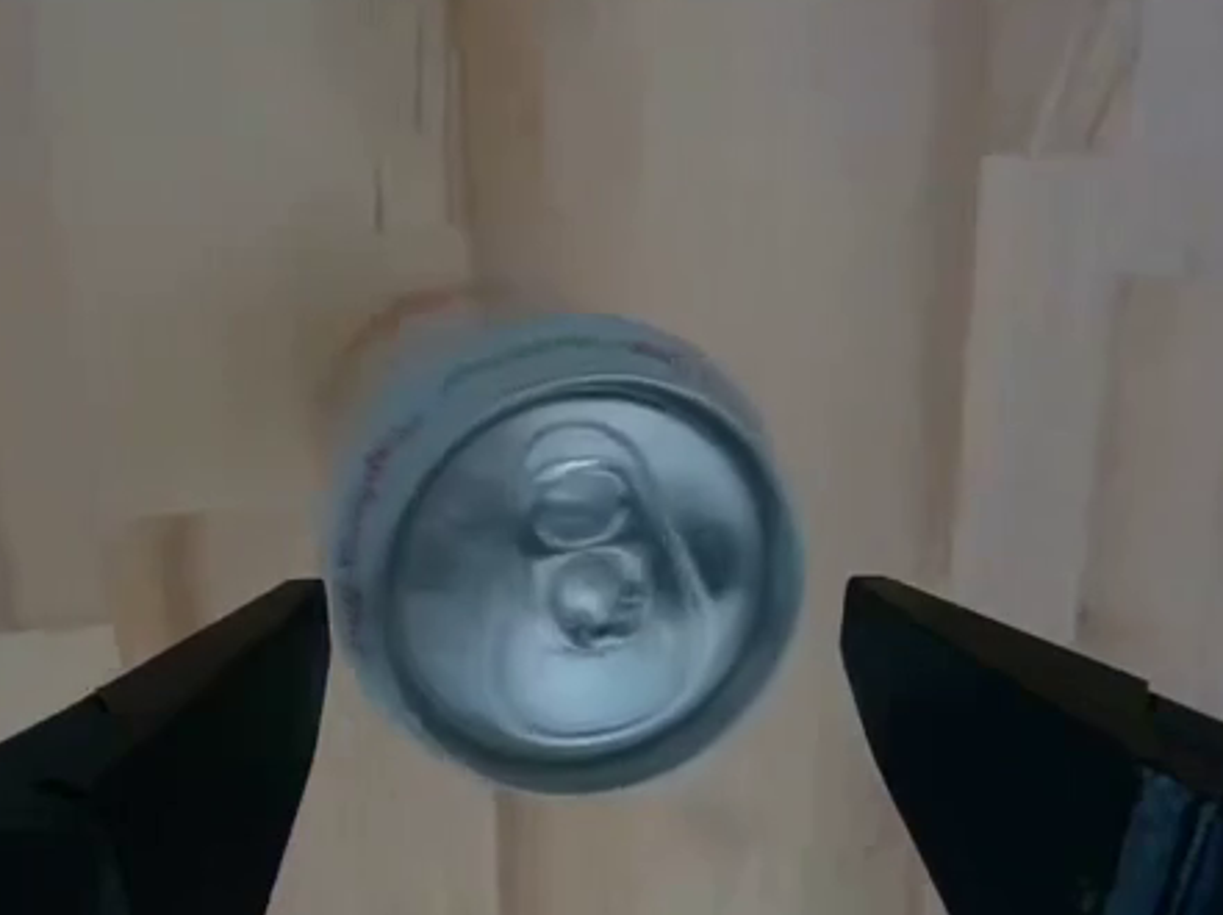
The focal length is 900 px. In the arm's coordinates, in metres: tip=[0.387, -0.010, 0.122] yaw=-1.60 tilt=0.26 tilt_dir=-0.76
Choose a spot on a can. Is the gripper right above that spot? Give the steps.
Can: at (564, 553)
Where the gripper would land: (575, 622)
Offset right in the image ≈ -0.001 m
Offset up in the image ≈ 0.009 m
Image right, in the arm's axes = (cos(yaw), sin(yaw)) = (cos(-1.60), sin(-1.60)) = (-0.029, -1.000)
Image up, in the arm's axes = (-sin(yaw), cos(yaw)) = (1.000, -0.029)
Move = offset right · image right + offset up · image up = -0.001 · (-0.029, -1.000) + 0.009 · (1.000, -0.029) = (0.009, 0.001) m
Target = tip + move = (0.387, -0.010) + (0.009, 0.001) = (0.396, -0.009) m
Distance to move = √(0.009² + 0.001²) = 0.009 m
Lined up (within 0.02 m)? 0.009 < 0.02, so yes
